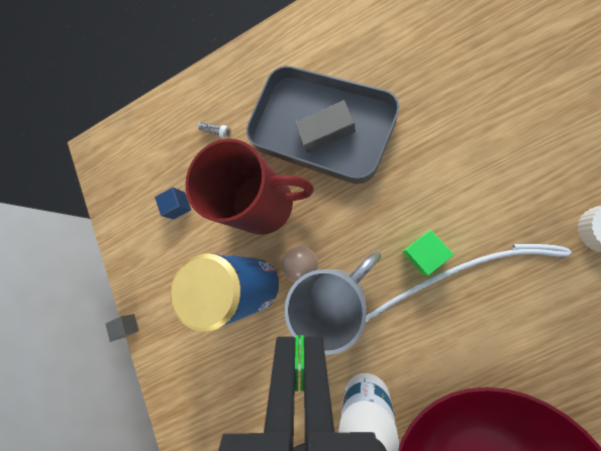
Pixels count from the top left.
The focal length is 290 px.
For this image, is the camera closer to the mug located at x=329, y=306 or not, when compared with the can located at x=221, y=290?
(A) No
(B) Yes
(A)
the block located at x=427, y=253 vs the bottle located at x=371, y=414, which is further away
(A) the bottle
(B) the block
(B)
Where along the depth axis is pixel x=186, y=133, counting from the camera?
(A) 419 millimetres
(B) 745 millimetres
(C) 1327 millimetres
(A)
How far back from the lens is the ball located at x=298, y=262?
(A) 311 millimetres
(B) 792 millimetres
(C) 496 millimetres
(D) 1263 millimetres
(A)
Can you tell how much farther the camera is from pixel x=170, y=436 than from pixel x=526, y=190?
(A) 138 millimetres
(B) 81 millimetres
(C) 48 millimetres
(D) 236 millimetres
(C)
Could you work out the distance between the ball located at x=298, y=262 and the block located at x=427, y=253?
(A) 65 millimetres
(B) 31 millimetres
(C) 136 millimetres
(D) 15 millimetres
(C)
